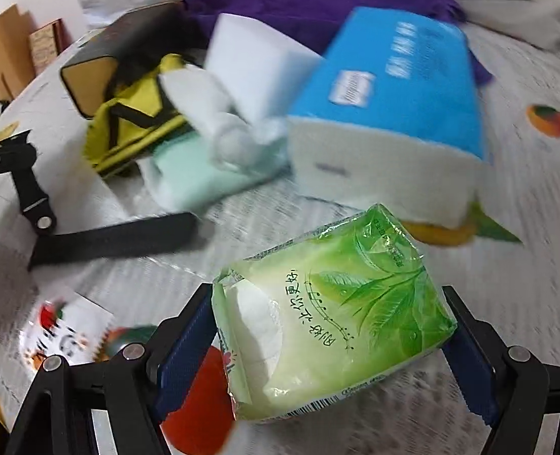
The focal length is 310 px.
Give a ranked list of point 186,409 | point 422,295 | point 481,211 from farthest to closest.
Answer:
point 481,211
point 186,409
point 422,295

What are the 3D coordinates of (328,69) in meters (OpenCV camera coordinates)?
(0.022, -0.078, 0.139)

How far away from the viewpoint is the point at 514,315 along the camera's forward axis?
0.115 meters

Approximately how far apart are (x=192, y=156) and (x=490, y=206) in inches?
6.90

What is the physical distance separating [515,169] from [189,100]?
212mm

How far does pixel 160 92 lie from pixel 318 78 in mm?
120

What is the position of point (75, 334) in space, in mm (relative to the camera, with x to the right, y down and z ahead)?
(-114, 59, 138)

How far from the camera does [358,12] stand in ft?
0.601

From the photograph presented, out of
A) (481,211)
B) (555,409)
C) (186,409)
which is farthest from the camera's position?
(481,211)

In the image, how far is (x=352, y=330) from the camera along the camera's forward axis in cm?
8.8

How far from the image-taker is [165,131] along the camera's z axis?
0.178m

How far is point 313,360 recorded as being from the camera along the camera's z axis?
0.087 metres

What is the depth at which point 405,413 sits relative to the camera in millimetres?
103

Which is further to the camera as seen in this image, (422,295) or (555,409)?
(422,295)

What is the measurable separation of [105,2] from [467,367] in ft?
2.051

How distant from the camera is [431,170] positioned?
11.9 centimetres

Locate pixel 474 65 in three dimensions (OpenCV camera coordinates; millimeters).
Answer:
(171, -146, 214)

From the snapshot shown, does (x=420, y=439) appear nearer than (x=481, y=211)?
Yes

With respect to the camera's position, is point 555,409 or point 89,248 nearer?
point 555,409

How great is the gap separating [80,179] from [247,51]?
0.155 metres

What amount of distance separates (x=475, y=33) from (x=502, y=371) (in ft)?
1.314

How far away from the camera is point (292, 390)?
85mm

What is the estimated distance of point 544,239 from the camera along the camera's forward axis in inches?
5.17
